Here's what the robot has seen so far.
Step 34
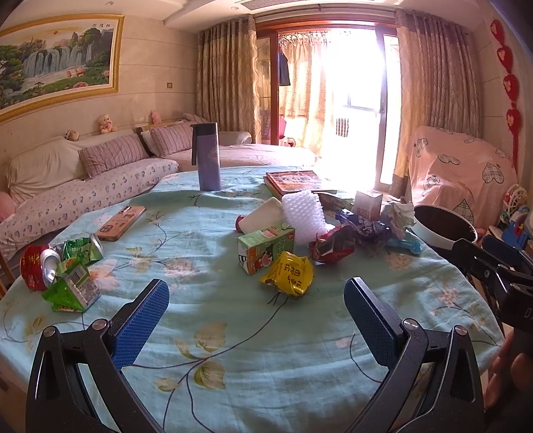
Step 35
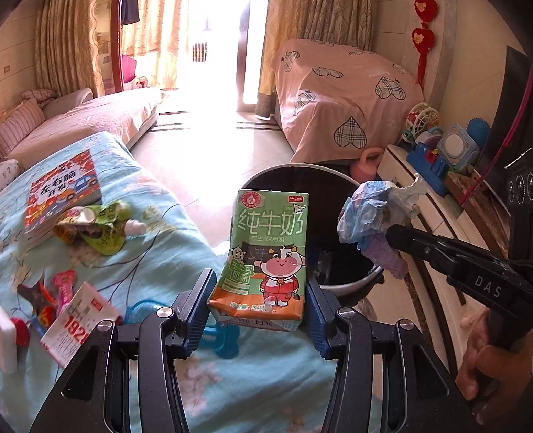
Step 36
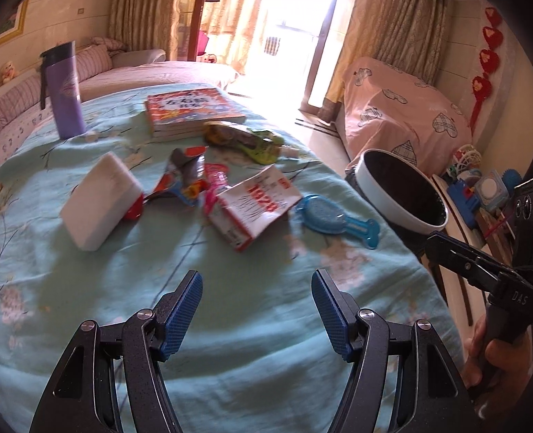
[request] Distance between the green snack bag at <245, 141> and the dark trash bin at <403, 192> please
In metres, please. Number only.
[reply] 0.36
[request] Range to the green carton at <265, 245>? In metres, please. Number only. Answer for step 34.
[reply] 0.29
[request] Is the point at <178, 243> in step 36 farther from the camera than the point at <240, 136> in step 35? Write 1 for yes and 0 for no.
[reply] 0
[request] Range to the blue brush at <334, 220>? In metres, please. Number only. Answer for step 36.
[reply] 0.22
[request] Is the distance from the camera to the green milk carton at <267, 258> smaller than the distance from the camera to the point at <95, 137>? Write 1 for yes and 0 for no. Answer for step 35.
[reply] 1
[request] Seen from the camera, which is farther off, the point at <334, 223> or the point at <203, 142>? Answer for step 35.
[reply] point at <203, 142>
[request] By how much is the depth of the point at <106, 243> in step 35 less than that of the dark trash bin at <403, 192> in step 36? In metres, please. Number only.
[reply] 0.20
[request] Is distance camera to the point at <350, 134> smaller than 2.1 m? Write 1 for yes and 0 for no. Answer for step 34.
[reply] 0
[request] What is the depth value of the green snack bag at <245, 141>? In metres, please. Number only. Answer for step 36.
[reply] 0.29
